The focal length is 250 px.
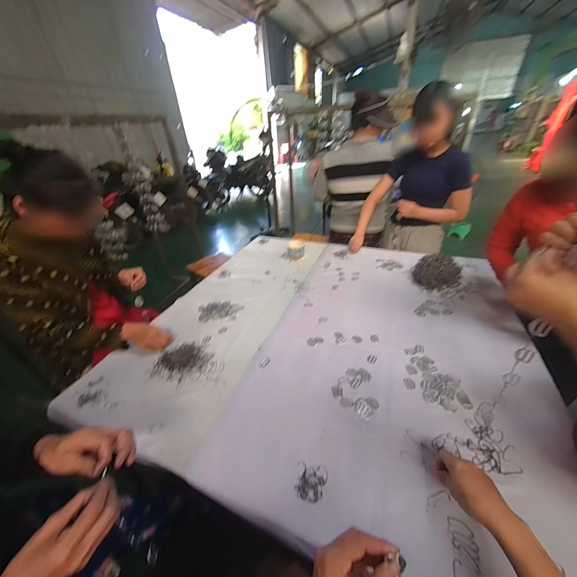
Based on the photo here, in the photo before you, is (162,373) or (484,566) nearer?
(484,566)

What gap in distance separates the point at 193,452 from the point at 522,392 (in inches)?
29.70

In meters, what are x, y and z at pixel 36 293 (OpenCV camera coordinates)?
(-0.733, 0.013, 0.732)

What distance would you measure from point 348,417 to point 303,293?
0.531 meters

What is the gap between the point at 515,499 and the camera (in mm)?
458

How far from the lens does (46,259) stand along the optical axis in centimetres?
76.5

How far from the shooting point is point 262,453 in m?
0.550

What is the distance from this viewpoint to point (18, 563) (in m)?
0.279

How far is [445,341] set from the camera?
2.562 ft

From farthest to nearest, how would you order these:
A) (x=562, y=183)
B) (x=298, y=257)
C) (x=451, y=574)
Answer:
(x=298, y=257) > (x=562, y=183) > (x=451, y=574)

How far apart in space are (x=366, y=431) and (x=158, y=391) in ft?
1.786

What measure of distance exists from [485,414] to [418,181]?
110.8 centimetres

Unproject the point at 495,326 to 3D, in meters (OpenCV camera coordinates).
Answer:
(0.670, 0.124, 0.814)

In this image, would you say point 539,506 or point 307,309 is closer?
point 539,506

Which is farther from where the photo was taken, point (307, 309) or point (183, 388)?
point (307, 309)

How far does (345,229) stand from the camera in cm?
160.5

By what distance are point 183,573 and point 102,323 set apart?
32.19 inches

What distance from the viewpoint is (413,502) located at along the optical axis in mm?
460

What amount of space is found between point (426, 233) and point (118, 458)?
138.2 centimetres

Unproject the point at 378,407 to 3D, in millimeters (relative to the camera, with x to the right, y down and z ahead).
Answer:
(218, 289, 613)

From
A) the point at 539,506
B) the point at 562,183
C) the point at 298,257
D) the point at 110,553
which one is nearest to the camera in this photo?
the point at 539,506

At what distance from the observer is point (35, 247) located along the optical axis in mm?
738

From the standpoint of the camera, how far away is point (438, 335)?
31.86 inches
